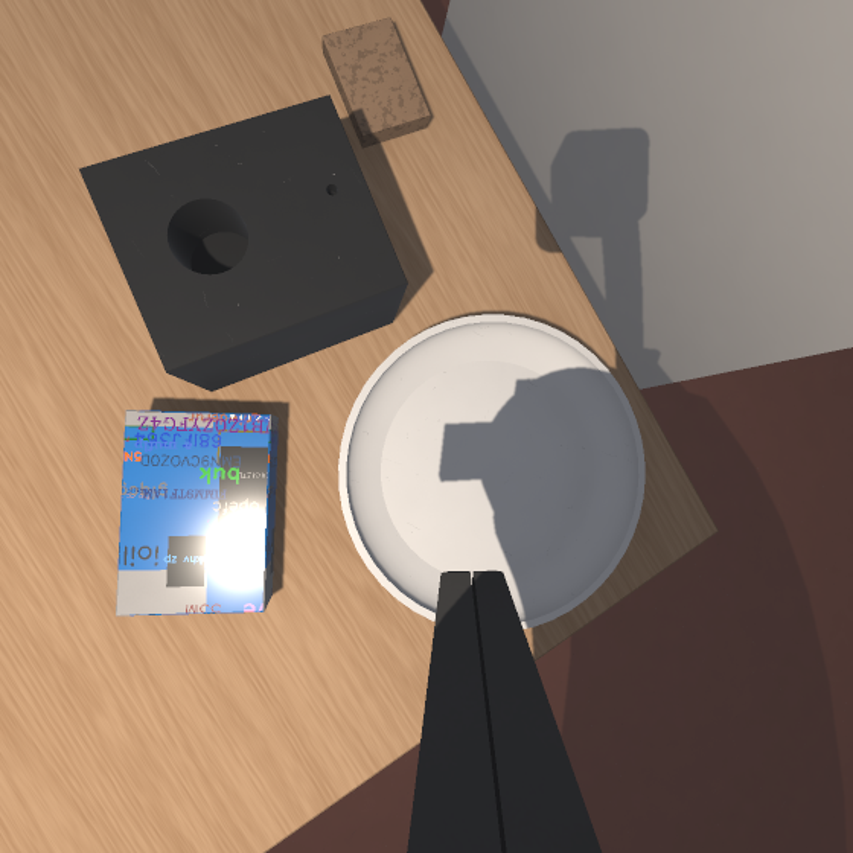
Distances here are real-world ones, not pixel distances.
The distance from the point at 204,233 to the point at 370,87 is 138 millimetres.
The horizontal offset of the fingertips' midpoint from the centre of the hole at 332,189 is 147 millimetres.
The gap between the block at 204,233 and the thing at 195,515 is 14 millimetres.
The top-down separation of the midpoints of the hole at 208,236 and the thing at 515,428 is 181 millimetres.
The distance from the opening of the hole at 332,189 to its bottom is 7 millimetres.
